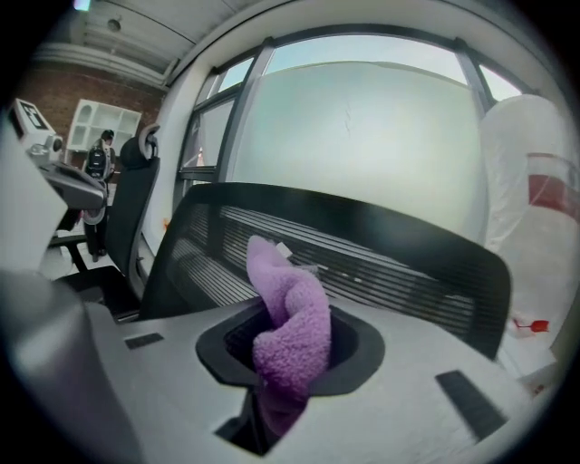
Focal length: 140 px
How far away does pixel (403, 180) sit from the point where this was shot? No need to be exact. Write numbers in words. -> Five hundred twenty-five millimetres
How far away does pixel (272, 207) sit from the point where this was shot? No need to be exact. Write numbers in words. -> One hundred seventy-four millimetres
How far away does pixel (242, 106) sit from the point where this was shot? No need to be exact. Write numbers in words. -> Eight hundred fifty-two millimetres
